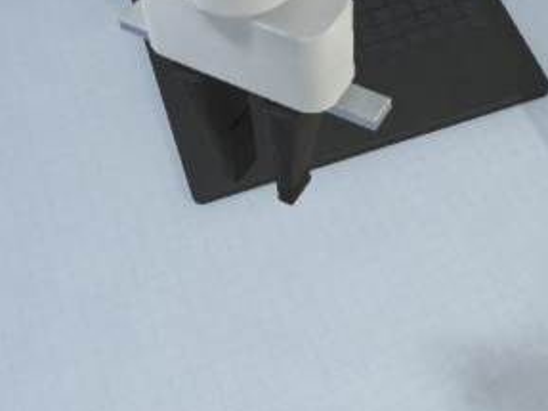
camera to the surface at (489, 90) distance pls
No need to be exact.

approx. 0.89 m

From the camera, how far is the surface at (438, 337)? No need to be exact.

approx. 0.78 m

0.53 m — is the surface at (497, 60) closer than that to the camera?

no

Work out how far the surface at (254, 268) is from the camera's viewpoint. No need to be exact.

approx. 0.83 m

